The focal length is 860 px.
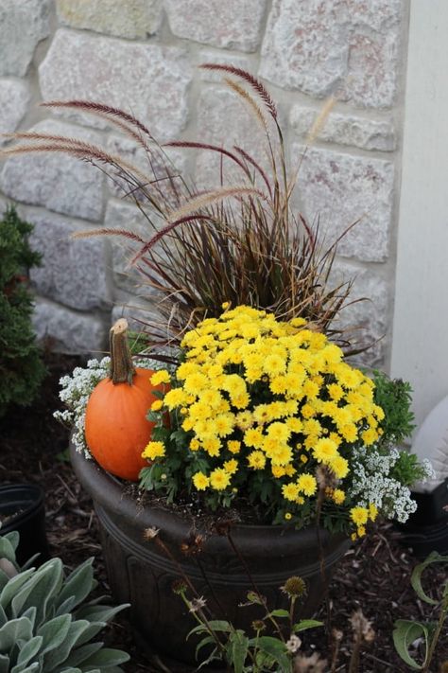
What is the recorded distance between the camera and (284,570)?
6.57 ft

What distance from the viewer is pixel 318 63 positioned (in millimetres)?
2514

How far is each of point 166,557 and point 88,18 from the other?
6.09 ft

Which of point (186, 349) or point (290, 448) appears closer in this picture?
point (290, 448)

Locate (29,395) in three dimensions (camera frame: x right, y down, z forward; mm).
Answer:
(-670, 202, 2973)

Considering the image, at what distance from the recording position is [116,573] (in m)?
2.22

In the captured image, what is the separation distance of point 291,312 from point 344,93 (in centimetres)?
72

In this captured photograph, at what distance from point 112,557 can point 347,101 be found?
4.71ft

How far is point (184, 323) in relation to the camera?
2.35 meters

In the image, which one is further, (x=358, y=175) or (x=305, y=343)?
(x=358, y=175)

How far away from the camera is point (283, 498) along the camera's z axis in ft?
6.28

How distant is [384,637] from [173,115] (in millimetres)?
1742

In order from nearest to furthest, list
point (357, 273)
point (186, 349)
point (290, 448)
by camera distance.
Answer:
point (290, 448)
point (186, 349)
point (357, 273)

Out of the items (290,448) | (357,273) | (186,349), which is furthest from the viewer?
(357,273)

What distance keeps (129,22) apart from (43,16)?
385 mm

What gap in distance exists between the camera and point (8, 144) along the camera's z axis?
3307 millimetres

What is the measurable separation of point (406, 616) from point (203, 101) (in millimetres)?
1700

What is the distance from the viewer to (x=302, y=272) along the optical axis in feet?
7.45

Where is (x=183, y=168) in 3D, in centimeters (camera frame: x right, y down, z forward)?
(-14, -56, 290)

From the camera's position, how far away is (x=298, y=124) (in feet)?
8.54

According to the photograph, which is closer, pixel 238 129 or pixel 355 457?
pixel 355 457

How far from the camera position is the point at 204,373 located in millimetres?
1938

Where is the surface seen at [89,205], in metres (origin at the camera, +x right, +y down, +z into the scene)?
(-0.49, -0.48, 3.15)
